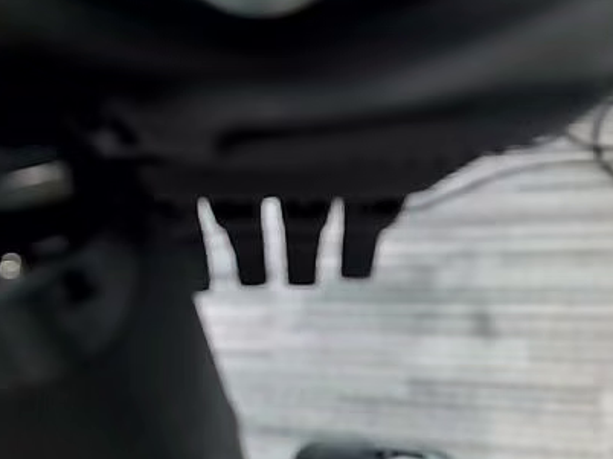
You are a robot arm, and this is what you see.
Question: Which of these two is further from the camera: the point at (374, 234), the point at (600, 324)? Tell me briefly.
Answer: Farther: the point at (600, 324)

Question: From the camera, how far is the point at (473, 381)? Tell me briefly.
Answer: That's 56.5 cm.

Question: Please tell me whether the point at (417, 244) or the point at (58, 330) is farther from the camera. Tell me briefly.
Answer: The point at (417, 244) is more distant.

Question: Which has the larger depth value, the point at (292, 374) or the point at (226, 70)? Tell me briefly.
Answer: The point at (292, 374) is further.

